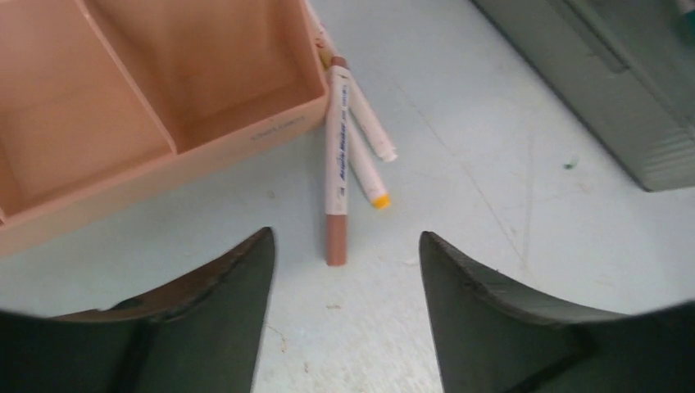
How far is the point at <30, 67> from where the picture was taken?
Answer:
~155 mm
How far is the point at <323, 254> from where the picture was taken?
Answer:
~214 mm
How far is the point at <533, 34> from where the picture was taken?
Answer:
~221 mm
